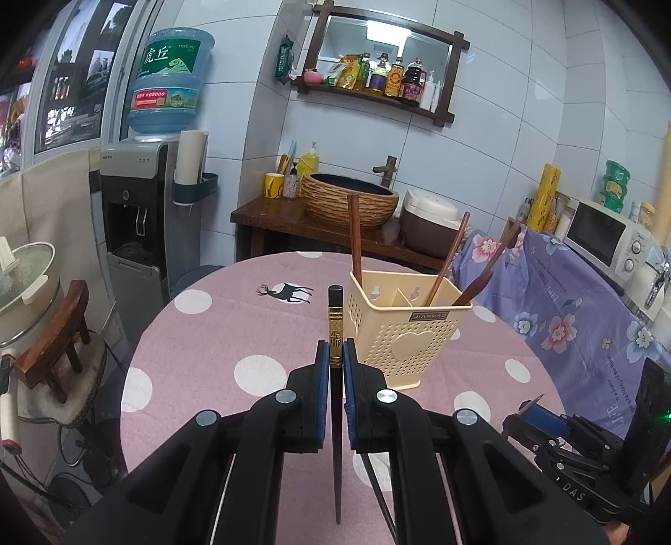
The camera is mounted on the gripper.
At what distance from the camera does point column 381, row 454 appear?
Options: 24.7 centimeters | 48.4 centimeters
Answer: 24.7 centimeters
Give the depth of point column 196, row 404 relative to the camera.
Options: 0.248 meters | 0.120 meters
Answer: 0.248 meters
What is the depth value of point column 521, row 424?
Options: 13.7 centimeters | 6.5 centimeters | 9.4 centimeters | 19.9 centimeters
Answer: 13.7 centimeters
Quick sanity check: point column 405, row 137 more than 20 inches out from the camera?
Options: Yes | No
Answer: Yes
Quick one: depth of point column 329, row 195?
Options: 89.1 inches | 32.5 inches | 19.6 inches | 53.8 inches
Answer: 32.5 inches
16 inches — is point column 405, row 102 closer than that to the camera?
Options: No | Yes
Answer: No
